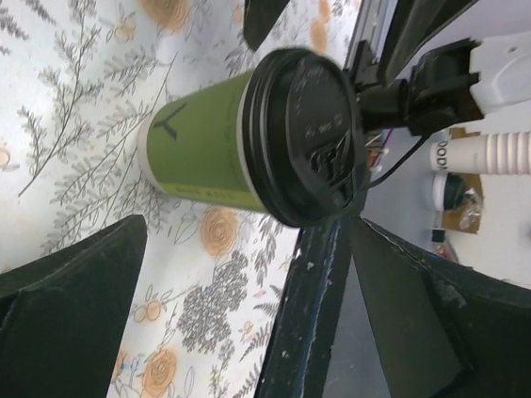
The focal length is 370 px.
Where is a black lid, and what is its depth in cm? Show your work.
Location: (306, 153)
Edges: (286, 49), (318, 222)
Size in pixels = √((318 − 286)² + (222 − 49)²) = 176 px
Physical size ≈ 8.0 cm
Distance from the camera = focal length × physical size / size in pixels = 370 × 8.0 / 176 = 16.8 cm
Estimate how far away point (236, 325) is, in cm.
30.2
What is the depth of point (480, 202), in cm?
206.4
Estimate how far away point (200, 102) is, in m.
0.191
